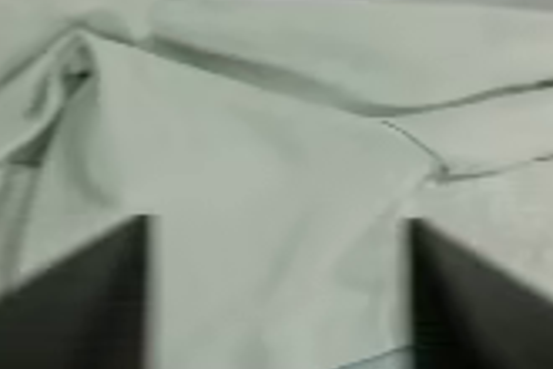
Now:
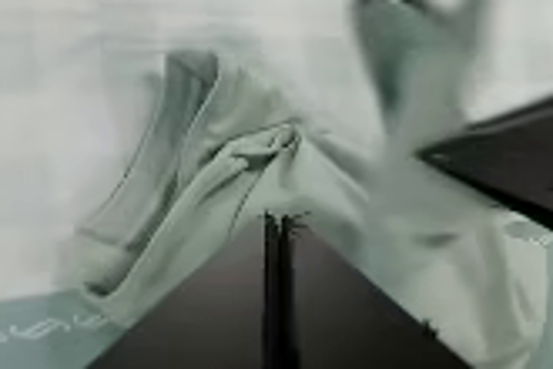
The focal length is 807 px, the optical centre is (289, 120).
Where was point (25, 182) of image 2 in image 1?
[263, 244]
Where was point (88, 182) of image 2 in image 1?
[332, 241]
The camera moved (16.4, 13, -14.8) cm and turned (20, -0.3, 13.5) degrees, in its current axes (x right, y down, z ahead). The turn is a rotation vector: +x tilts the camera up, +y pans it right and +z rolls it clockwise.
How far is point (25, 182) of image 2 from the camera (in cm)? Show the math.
In image 1: (263, 244)
Lens distortion: small
Without the rotation = (263, 244) rotated by (-20, 0.3, -13.5) degrees = (334, 562)
Disparity in y = 562 - 182 = 380 px
Pixels from centre = 562 - 120 = 442 px
Depth = (focal length × move down - pixels from centre × move ahead) / disparity = (807 × 13 - 442 × (-14.8)) / 380 = (10491 - (-6541.6)) / 380 = 17032.6 / 380 = 44.8 cm
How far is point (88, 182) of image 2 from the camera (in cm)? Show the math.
In image 1: (332, 241)
Lens distortion: small
Without the rotation = (332, 241) rotated by (-20, 0.3, -13.5) degrees = (408, 539)
Disparity in y = 539 - 182 = 357 px
Pixels from centre = 539 - 120 = 419 px
Depth = (focal length × move down - pixels from centre × move ahead) / disparity = (807 × 13 - 419 × (-14.8)) / 357 = (10491 - (-6201.2)) / 357 = 16692.2 / 357 = 46.8 cm
